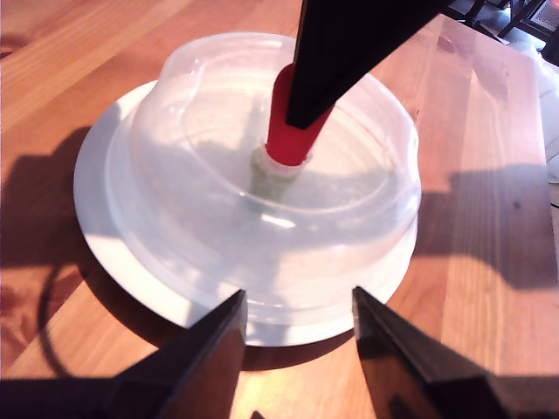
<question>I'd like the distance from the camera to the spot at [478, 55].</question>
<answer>Its depth is about 0.488 m.</answer>
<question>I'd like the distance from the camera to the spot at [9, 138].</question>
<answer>Its depth is about 0.230 m.</answer>
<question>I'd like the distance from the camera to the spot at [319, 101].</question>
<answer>Its depth is about 0.175 m.</answer>
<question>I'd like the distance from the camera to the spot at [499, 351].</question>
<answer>Its depth is about 0.244 m.</answer>
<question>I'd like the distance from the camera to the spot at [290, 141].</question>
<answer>Its depth is about 0.198 m.</answer>
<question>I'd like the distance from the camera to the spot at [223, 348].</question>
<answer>Its depth is about 0.103 m.</answer>
